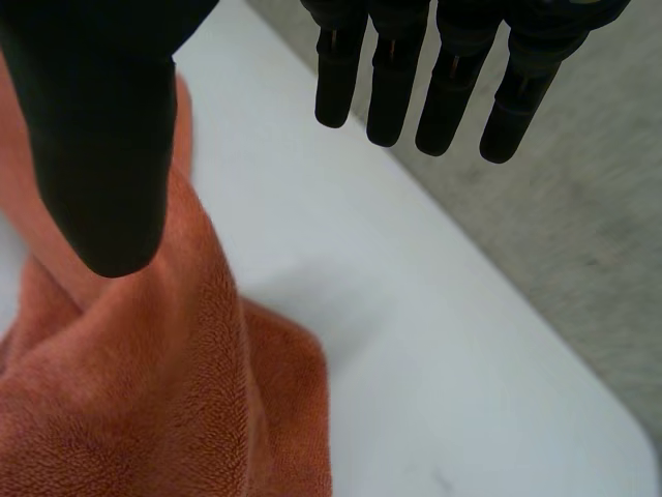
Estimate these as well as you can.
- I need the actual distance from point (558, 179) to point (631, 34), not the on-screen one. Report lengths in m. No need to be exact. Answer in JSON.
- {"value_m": 0.18}
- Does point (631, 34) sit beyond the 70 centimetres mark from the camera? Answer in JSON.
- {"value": false}
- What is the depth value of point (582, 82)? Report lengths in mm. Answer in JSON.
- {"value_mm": 514}
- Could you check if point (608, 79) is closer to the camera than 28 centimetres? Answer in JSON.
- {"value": false}
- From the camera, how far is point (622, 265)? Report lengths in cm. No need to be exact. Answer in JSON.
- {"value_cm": 54}
